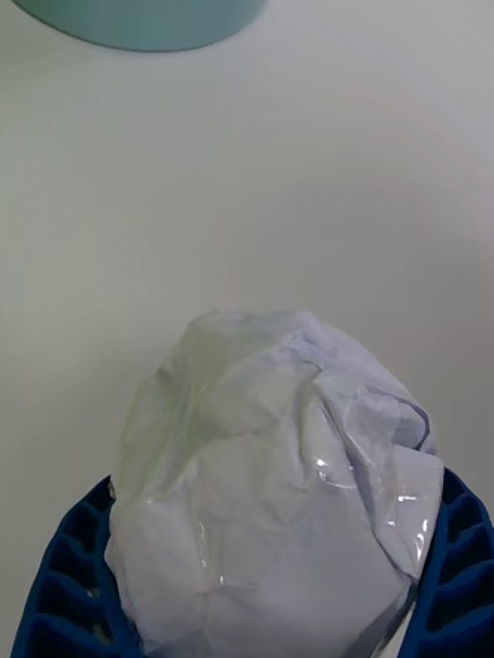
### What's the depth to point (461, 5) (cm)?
35.1 cm

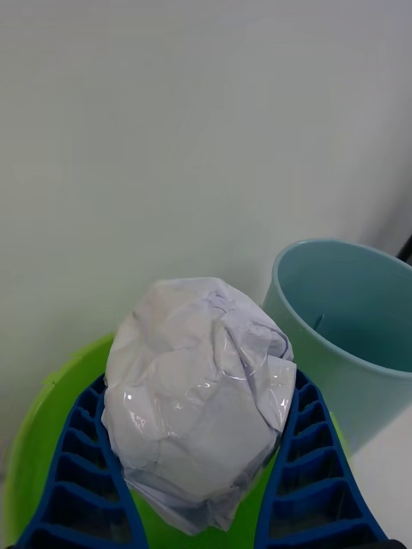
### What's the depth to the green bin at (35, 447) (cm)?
16.9 cm

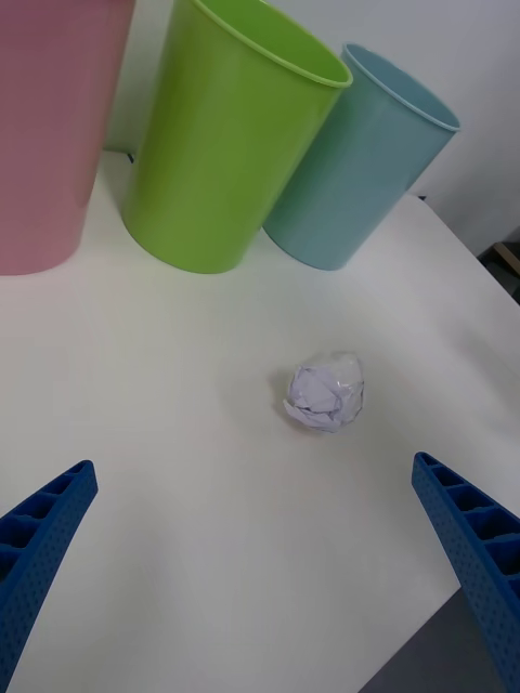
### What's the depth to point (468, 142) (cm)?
90.3 cm

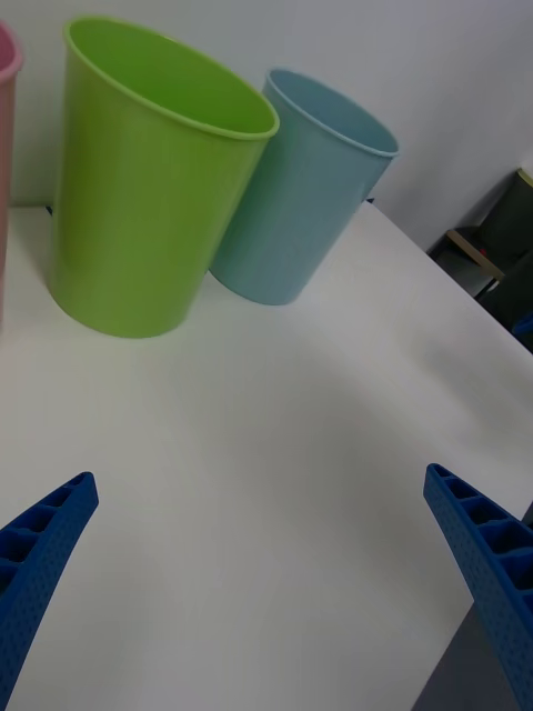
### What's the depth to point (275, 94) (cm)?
41.8 cm

